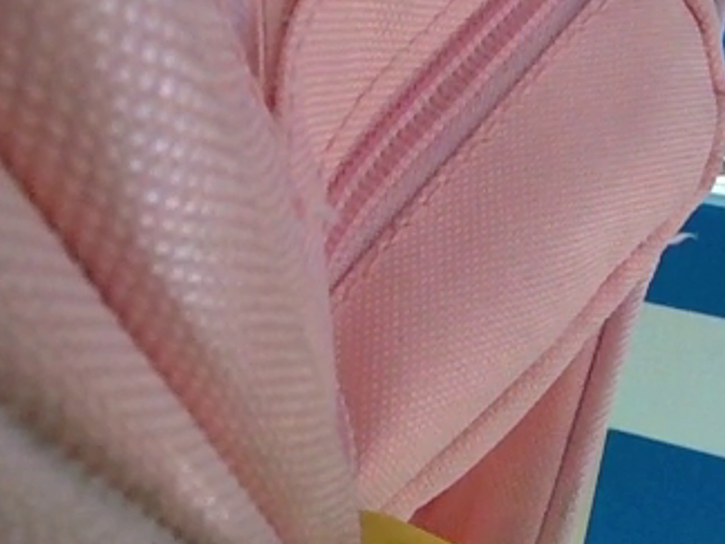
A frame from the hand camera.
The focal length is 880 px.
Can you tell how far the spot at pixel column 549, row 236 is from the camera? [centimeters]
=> Looks like 12.1 centimeters.
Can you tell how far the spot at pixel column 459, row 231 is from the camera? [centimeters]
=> Looks like 11.3 centimeters.
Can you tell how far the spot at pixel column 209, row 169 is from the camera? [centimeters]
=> Looks like 5.5 centimeters.
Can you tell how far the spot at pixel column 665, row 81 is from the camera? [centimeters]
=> Looks like 13.4 centimeters.
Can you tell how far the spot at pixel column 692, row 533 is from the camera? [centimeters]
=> Looks like 70.8 centimeters.
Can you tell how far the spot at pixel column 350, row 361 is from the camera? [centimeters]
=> Looks like 10.9 centimeters.
